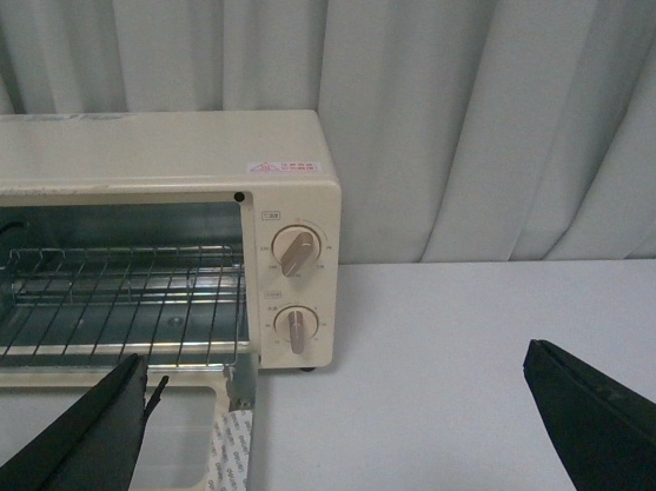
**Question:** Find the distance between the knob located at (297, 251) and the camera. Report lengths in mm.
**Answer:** 336 millimetres from the camera.

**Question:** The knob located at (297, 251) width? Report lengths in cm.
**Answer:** My estimate is 3.4 centimetres.

